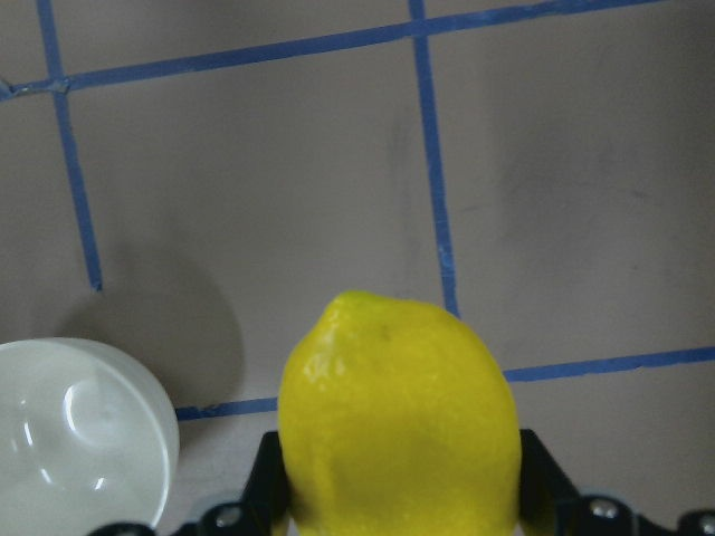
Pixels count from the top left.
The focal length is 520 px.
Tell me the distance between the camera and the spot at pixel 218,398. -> The depth is 37.4 cm.
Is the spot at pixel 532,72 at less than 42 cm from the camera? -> yes
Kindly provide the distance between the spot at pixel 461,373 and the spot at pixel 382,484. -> About 3.3 cm.
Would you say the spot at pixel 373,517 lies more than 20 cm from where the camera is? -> no
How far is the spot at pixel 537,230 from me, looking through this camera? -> 34.7 cm or so.
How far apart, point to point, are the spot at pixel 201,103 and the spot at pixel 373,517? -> Close to 29.4 cm.
